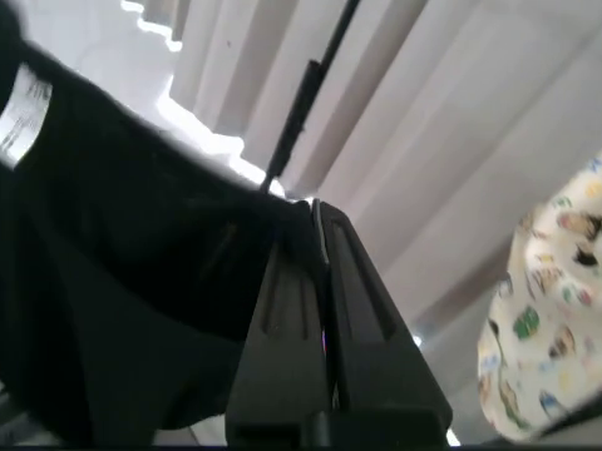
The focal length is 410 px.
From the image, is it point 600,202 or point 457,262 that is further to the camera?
point 457,262

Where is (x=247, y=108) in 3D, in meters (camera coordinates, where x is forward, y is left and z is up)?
(1.583, 0.210, 0.461)

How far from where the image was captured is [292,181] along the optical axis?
1.540m

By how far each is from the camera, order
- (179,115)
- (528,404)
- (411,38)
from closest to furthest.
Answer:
(528,404) < (411,38) < (179,115)

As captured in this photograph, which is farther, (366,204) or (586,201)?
(366,204)

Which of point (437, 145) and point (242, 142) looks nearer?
point (437, 145)

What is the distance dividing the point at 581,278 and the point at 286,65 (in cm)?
114.3

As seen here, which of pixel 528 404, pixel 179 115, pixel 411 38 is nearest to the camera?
pixel 528 404

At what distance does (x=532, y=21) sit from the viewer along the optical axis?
823mm

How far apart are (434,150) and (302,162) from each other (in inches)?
21.18

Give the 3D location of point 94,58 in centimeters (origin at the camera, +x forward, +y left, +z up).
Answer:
(169.6, 89.4, 72.7)

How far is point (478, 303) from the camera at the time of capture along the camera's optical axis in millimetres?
1110

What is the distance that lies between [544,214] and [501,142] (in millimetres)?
358

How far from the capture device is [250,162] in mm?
1604

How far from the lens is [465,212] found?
1.055 metres

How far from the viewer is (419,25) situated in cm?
100.3

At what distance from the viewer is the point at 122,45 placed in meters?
1.801

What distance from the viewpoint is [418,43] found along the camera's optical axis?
1.018 m

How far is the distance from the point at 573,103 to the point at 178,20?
166.2 cm

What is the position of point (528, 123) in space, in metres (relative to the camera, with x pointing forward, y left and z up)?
(0.890, -0.485, 0.219)

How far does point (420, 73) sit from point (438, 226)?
40.1 cm

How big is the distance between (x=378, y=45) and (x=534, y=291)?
797 mm

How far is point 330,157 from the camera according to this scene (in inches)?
54.28
